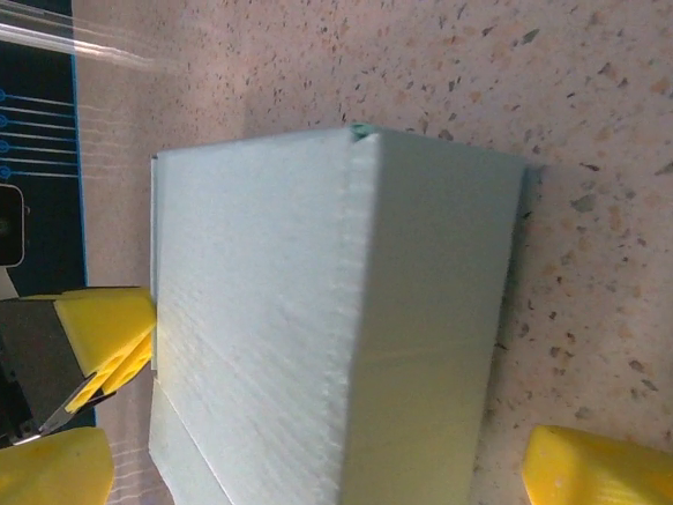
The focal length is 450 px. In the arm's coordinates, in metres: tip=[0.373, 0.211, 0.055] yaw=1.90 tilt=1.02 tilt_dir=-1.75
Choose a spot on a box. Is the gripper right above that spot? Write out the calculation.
Box: at (274, 325)
Spot straight below the gripper: (316, 449)
Offset right in the image ≈ -0.013 m
Offset up in the image ≈ 0.023 m
Image right, in the arm's axes = (cos(yaw), sin(yaw)) = (cos(1.90), sin(1.90)) = (-0.323, 0.946)
Image up, in the arm's axes = (-sin(yaw), cos(yaw)) = (-0.946, -0.323)
Move = offset right × image right + offset up × image up = -0.013 × (-0.323, 0.946) + 0.023 × (-0.946, -0.323) = (-0.018, -0.020) m
New position = tip + move = (0.373, 0.211) + (-0.018, -0.020) = (0.355, 0.191) m
Distance to move = √((-0.018)² + (-0.020)²) = 0.027 m
Lined up (within 0.02 m)? 0.027 ≥ 0.02, so no
